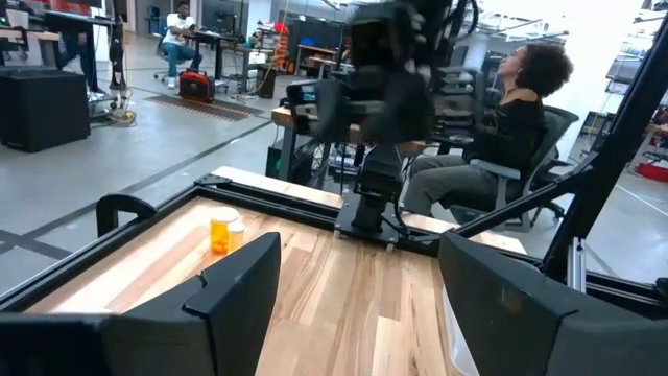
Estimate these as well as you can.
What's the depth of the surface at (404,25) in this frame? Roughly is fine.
approximately 12 inches
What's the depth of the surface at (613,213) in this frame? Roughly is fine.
approximately 147 inches
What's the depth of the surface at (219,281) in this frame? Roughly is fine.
approximately 3 inches
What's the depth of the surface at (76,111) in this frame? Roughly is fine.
approximately 115 inches
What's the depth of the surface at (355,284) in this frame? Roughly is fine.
approximately 22 inches
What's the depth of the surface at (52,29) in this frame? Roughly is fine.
approximately 127 inches
